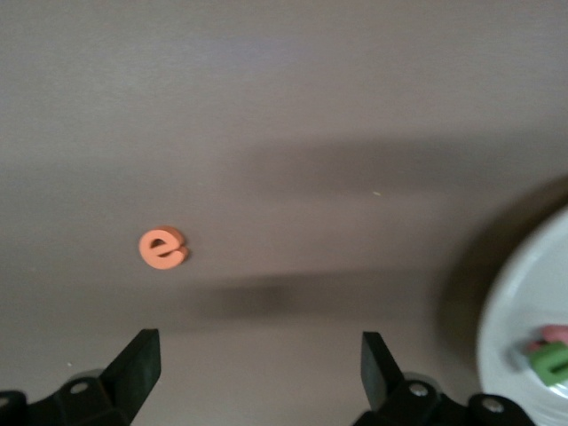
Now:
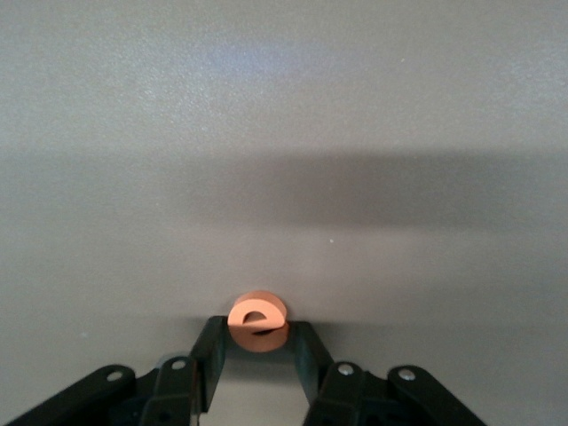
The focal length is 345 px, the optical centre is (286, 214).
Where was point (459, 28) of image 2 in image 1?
[267, 27]
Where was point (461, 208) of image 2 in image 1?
[289, 153]
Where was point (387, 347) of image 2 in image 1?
[256, 259]
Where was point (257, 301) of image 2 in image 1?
[156, 230]
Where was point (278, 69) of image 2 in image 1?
[149, 64]
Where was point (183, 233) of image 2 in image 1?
[100, 187]
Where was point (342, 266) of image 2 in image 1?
[215, 202]
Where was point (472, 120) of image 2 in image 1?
[287, 90]
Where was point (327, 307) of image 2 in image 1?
[210, 233]
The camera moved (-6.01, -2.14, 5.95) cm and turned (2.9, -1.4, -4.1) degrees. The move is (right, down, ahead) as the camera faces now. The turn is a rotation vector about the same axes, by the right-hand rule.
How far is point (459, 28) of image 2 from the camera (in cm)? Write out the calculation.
Match in image 1: (267, 27)
Lens distortion: small
Corrected for the turn = (267, 27) rotated by (-2.9, 1.4, 4.1) degrees = (288, 49)
Shift in x = 288 - 459 = -171 px
Pixels from centre = 288 - 286 = 2 px
Depth = (focal length * move right - pixels from centre * move ahead) / shift = (345 * (-6.01) - 2 * 5.95) / (-171) = (-2073.45 - 11.9) / (-171) = -2085.35 / (-171) = 12.2 cm
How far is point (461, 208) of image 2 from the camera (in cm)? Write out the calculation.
Match in image 1: (289, 153)
Lens distortion: small
Corrected for the turn = (289, 153) rotated by (-2.9, 1.4, 4.1) degrees = (301, 171)
Shift in x = 301 - 461 = -160 px
Pixels from centre = 301 - 286 = 15 px
Depth = (focal length * move right - pixels from centre * move ahead) / shift = (345 * (-6.01) - 15 * 5.95) / (-160) = (-2073.45 - 89.25) / (-160) = -2162.7 / (-160) = 13.5 cm
